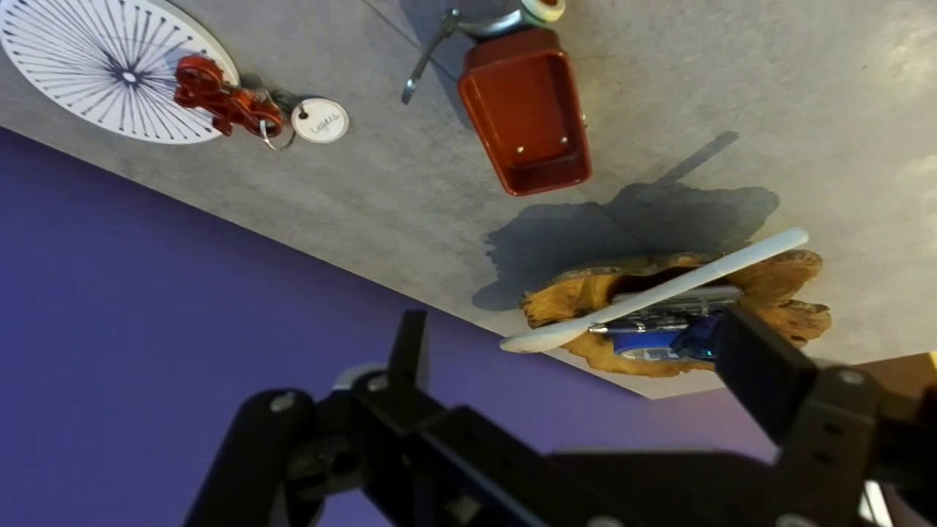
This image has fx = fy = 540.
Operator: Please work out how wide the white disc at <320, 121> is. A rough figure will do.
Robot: 31 mm
